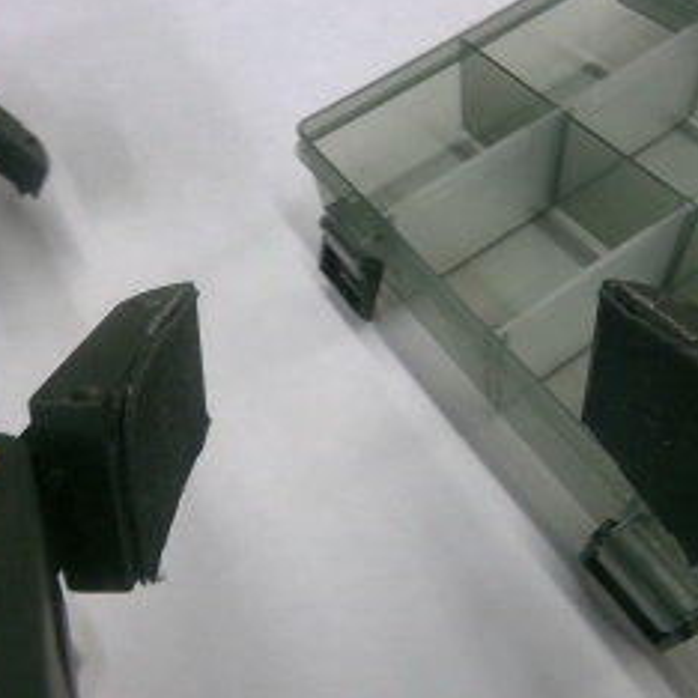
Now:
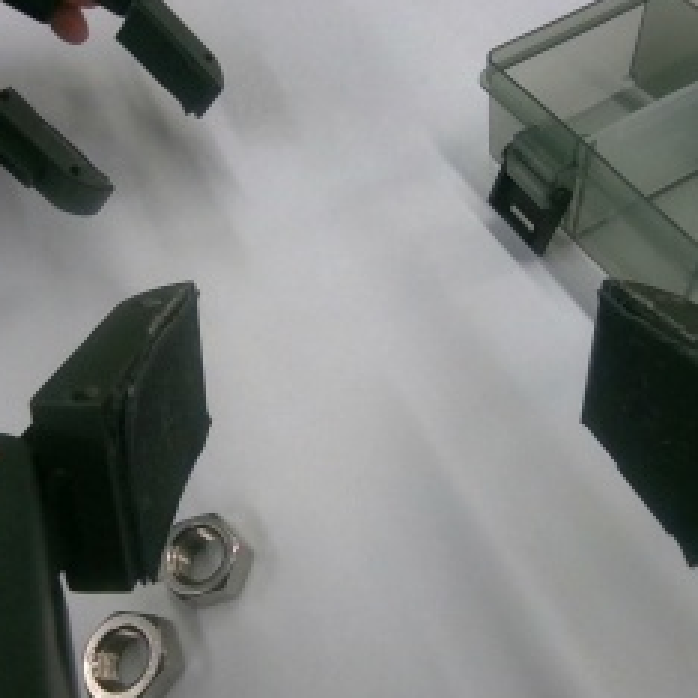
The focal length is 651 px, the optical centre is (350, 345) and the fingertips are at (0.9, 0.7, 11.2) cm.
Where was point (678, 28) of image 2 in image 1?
[493, 84]
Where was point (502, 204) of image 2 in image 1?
[332, 271]
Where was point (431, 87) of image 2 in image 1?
[277, 147]
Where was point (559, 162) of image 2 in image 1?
[364, 235]
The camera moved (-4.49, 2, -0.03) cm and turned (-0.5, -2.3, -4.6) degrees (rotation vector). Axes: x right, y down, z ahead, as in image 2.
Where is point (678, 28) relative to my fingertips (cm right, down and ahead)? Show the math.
Match in image 1: (493, 84)
Lens distortion: small
With the camera's turn undone = (493, 84) rotated by (0.5, 2.3, 4.6) degrees = (542, 88)
Shift in x = 542 - 678 = -136 px
Pixels from centre = 542 - 350 = 192 px
Depth = (focal length · move right - pixels from centre · move ahead) / shift = (651 · (-4.49) - 192 · (-0.03)) / (-136) = (-2922.99 - (-5.76)) / (-136) = -2917.23 / (-136) = 21.5 cm
Right of the camera ≈ 11.0 cm
Down from the camera ≈ -10.6 cm
From the fingertips = (right, down, depth) - fingertips = (11.0, -10.6, 21.5) - (0.9, 0.7, 11.2) = (10.1, -11.3, 10.3) cm
Between the fingers? no
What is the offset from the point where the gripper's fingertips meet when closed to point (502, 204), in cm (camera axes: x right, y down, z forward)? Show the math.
Match in image 1: (332, 271)
Lens distortion: small
With the camera's turn undone = (332, 271) rotated by (0.5, 2.3, 4.6) degrees = (364, 265)
Shift in x = 364 - 502 = -138 px
Pixels from centre = 364 - 350 = 14 px
Depth = (focal length · move right - pixels from centre · move ahead) / shift = (651 · (-4.49) - 14 · (-0.03)) / (-138) = (-2922.99 - (-0.42)) / (-138) = -2922.57 / (-138) = 21.2 cm
Right of the camera = (x - centre x) · depth / focal length = (502 - 350) · 21.2 / 651 = 4.9 cm
Down from the camera = (y - centre y) · depth / focal length = (204 - 345) · 21.2 / 651 = -4.6 cm
From the fingertips = (right, down, depth) - fingertips = (4.9, -4.6, 21.2) - (0.9, 0.7, 11.2) = (4.0, -5.3, 10.0) cm
Between the fingers? no
